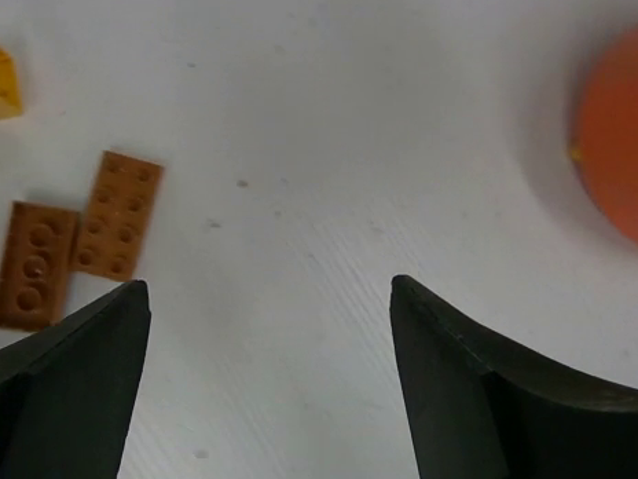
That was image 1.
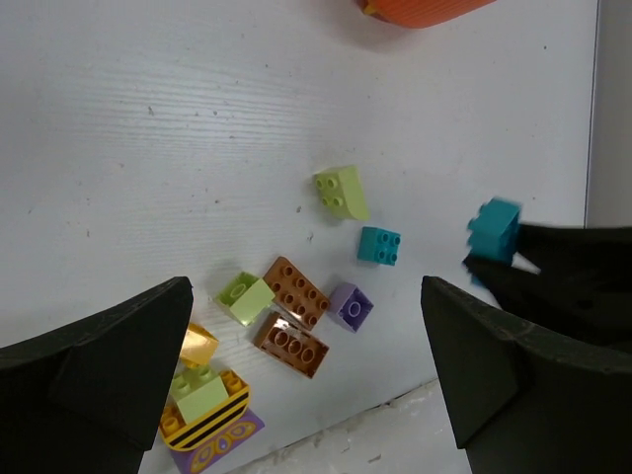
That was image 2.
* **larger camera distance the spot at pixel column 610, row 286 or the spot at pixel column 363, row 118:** The spot at pixel column 363, row 118
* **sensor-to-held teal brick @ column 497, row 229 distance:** 24.2 centimetres
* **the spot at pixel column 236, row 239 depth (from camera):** 29.3 centimetres
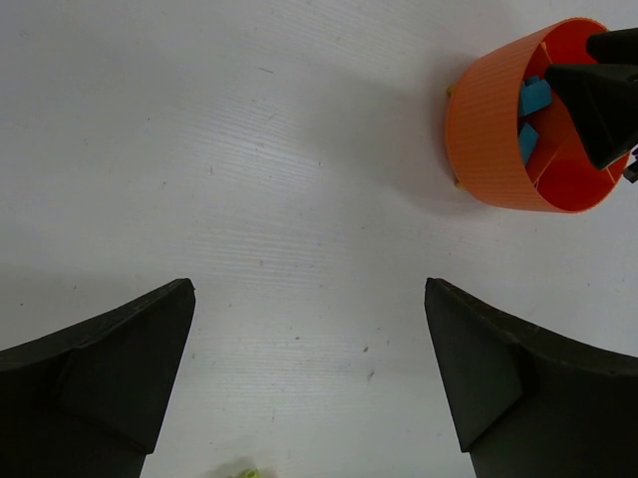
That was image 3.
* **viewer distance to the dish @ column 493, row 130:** 31.1 centimetres
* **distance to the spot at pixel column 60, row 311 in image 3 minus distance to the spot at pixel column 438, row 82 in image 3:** -10.2 centimetres
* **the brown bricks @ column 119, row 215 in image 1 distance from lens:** 27.1 centimetres
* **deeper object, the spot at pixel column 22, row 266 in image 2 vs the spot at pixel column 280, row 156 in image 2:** The spot at pixel column 280, row 156 in image 2
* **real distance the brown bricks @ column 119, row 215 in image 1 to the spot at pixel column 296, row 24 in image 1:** 14.3 centimetres
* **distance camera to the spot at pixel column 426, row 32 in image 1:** 31.1 centimetres
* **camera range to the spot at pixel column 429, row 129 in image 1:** 30.9 centimetres
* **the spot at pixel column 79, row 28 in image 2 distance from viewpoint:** 22.4 centimetres
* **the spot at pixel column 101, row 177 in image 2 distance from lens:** 23.8 centimetres
